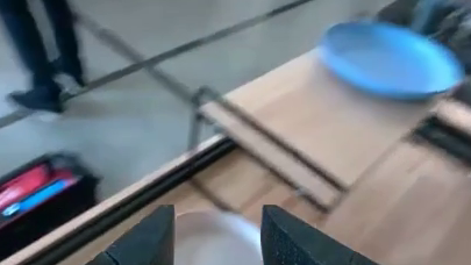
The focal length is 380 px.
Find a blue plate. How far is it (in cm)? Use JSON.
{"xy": [392, 58], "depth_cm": 61.2}
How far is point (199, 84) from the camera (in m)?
2.307
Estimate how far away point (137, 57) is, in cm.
247.0
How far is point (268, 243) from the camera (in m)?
0.098
